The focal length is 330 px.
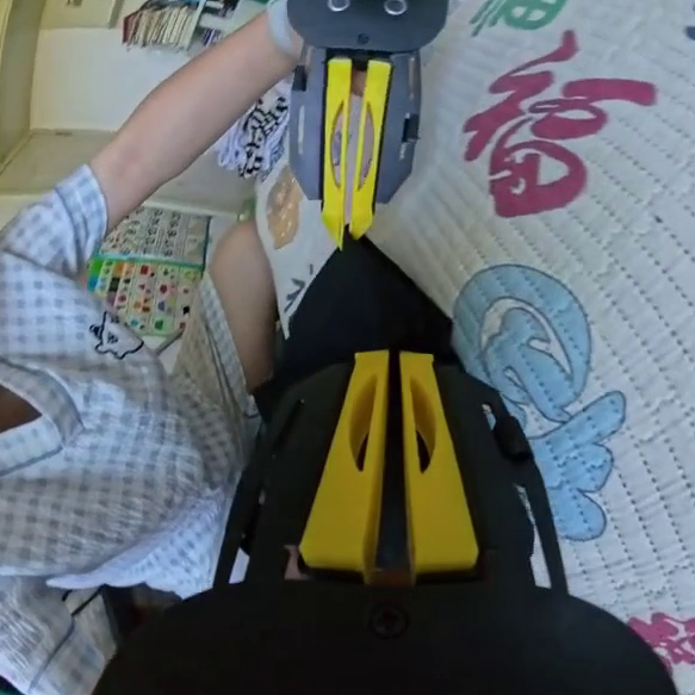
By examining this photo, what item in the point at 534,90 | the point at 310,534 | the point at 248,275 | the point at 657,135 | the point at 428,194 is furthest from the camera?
the point at 248,275

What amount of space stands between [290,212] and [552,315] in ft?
1.36

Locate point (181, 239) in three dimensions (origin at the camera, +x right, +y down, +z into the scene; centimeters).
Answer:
(-92.6, -59.7, 170.5)

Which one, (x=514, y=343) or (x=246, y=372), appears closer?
(x=514, y=343)

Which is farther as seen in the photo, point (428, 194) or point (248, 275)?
point (248, 275)

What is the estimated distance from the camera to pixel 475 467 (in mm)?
72

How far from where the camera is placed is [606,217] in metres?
0.12

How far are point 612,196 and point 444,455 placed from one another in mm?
139

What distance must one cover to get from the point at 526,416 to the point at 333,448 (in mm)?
117

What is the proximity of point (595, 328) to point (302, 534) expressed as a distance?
14.0cm

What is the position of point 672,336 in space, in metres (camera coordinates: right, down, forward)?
(0.125, -0.006, 0.090)

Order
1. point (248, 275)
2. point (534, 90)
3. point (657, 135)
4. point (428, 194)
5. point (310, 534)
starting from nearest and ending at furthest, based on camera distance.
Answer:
point (310, 534) → point (657, 135) → point (534, 90) → point (428, 194) → point (248, 275)

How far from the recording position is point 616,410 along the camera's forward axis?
0.11 meters

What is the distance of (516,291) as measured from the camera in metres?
0.16

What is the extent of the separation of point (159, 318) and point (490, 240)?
61.29 inches

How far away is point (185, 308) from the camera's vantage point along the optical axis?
1.49 metres

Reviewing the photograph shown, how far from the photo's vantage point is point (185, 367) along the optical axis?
575 millimetres

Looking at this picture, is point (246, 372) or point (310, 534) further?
point (246, 372)

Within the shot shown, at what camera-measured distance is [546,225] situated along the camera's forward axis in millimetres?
143

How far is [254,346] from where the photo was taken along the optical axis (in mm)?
582

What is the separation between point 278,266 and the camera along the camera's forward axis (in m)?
0.49

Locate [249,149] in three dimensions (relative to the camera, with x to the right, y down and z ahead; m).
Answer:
(-0.189, -0.363, 0.554)

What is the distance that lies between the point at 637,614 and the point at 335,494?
6.18 inches
